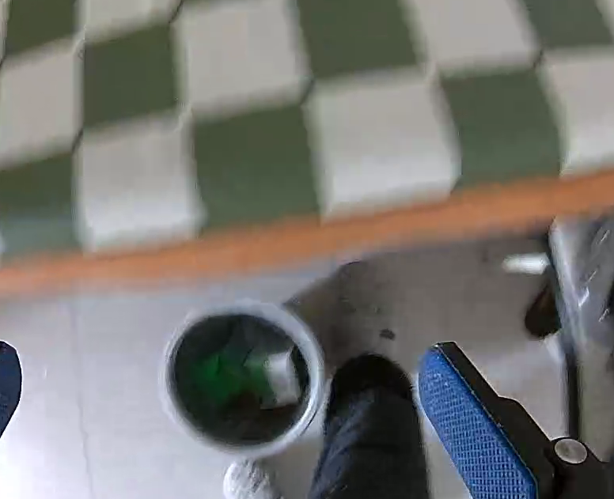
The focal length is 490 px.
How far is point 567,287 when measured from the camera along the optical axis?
21.34 inches

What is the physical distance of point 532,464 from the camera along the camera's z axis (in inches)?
3.07

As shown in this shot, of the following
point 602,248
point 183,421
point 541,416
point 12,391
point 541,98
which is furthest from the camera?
point 541,416

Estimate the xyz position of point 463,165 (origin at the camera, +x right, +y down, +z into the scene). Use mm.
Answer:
(93, -47, 274)

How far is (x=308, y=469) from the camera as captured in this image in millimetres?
953

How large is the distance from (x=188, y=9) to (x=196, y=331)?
0.587 meters

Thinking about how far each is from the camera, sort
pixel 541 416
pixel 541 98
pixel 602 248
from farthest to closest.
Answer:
pixel 541 416 > pixel 602 248 > pixel 541 98

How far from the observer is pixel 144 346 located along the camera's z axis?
3.335ft

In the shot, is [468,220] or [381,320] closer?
[468,220]

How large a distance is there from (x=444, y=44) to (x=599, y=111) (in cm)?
11.2

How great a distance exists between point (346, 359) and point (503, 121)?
77.0cm

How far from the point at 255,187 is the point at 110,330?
87.8cm

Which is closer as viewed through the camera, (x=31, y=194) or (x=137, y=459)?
(x=31, y=194)

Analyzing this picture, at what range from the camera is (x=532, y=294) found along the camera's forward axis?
3.173 ft

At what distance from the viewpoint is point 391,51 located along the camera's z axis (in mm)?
282

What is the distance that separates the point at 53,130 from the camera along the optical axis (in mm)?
293

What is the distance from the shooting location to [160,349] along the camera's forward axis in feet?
3.327

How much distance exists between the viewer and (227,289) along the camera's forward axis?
101.8cm

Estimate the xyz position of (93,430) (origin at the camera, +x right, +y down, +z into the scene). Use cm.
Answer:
(-47.2, 43.0, 100.0)

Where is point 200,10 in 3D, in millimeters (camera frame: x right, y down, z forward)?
(-67, -160, 296)

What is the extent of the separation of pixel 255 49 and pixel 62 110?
0.139 m

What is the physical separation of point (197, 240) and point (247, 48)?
0.126 meters

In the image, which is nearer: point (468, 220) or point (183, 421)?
point (468, 220)
